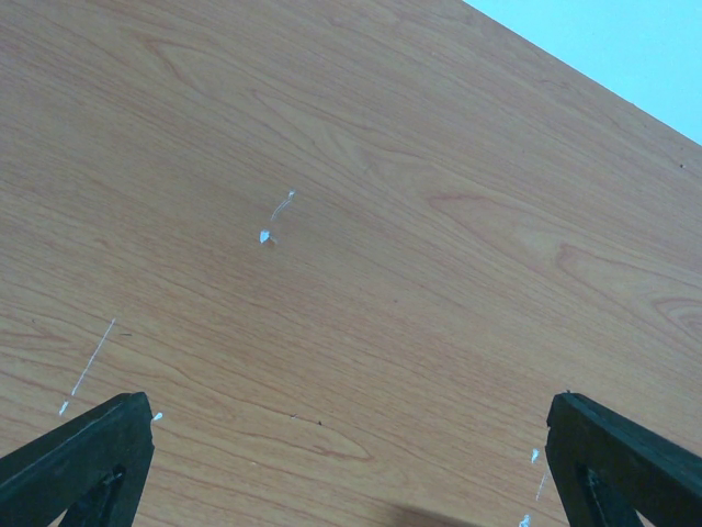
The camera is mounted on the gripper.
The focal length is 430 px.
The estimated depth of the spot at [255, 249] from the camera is 9.7in.
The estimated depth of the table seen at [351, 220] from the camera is 10.7in.
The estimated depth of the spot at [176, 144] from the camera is 10.0in.
